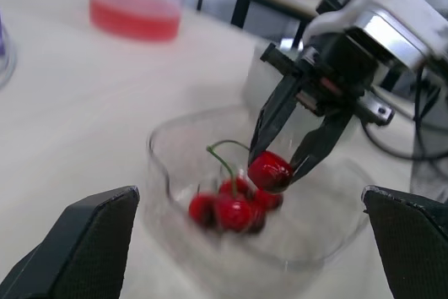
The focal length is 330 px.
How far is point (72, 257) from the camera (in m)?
0.061
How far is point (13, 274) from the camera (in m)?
0.060
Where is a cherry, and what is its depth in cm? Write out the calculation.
Location: (270, 172)
Edge pixels: (256, 158), (285, 188)
Apparent size = sqrt((285 - 256)^2 + (188 - 158)^2) = 42 px
Real size ≈ 2.7 cm
Distance from the camera = focal length * real size / apparent size = 330 * 2.7 / 42 = 21.2 cm
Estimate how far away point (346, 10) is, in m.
0.181
